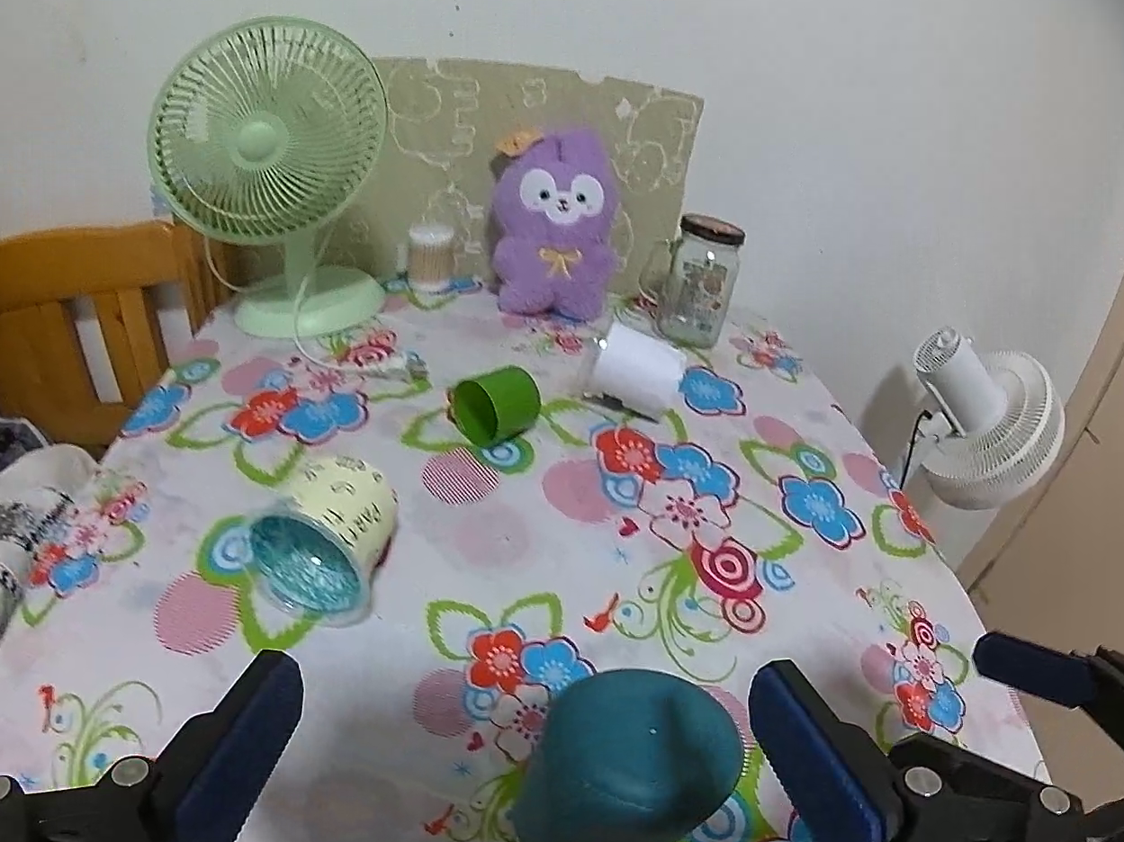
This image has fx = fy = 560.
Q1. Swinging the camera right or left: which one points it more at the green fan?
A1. left

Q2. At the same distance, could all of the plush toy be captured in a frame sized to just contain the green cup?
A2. no

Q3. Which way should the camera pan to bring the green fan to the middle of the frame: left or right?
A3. left

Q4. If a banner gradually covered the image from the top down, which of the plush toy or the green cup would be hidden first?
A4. the plush toy

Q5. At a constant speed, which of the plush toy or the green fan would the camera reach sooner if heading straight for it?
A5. the green fan

